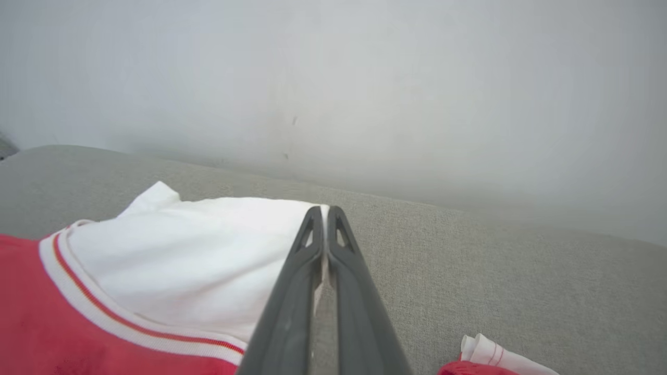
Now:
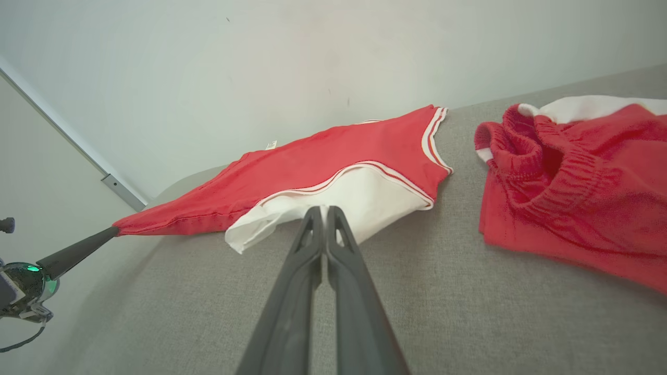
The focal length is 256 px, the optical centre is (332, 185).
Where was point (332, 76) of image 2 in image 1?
[284, 82]
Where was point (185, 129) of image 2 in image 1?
[52, 65]
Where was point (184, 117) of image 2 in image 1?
[50, 49]
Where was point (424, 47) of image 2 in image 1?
[412, 97]
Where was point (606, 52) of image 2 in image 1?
[585, 177]
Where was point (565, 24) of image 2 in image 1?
[567, 138]
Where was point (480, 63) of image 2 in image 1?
[464, 140]
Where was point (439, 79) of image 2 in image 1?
[413, 137]
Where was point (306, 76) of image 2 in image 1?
[246, 66]
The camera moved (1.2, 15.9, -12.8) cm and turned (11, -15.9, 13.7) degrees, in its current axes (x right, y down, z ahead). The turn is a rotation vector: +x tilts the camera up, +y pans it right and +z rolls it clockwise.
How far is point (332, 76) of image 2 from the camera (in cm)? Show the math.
Match in image 1: (284, 82)
Lens distortion: small
Corrected for the turn = (284, 82) rotated by (-11, 15.9, -13.7) degrees = (340, 142)
Shift in y = 142 − 76 = 66 px
Pixels from centre = 142 − 185 = -43 px
Depth = (focal length × move down − pixels from centre × move ahead) / shift = (256 × 15.9 − (-43) × (-12.8)) / 66 = (4070.4 − 550.4) / 66 = 3520 / 66 = 53.3 cm
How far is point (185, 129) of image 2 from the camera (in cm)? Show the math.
Match in image 1: (52, 65)
Lens distortion: too large to triangulate
Estimated depth ≈ 76.2 cm
